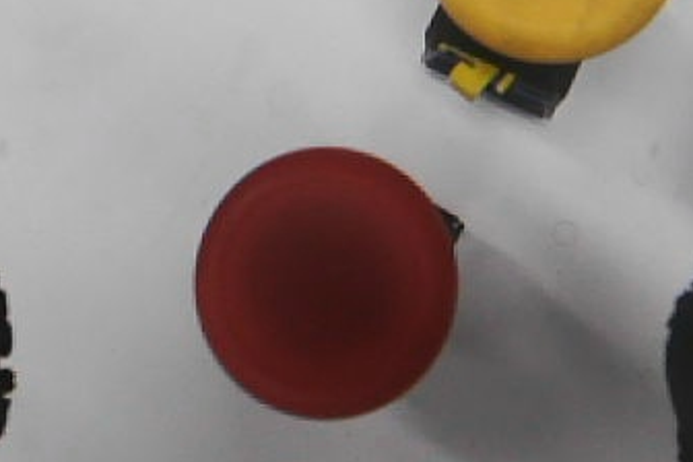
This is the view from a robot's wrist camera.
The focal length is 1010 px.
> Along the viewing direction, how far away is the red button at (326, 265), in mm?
about 145mm
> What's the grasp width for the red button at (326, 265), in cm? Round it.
about 4cm
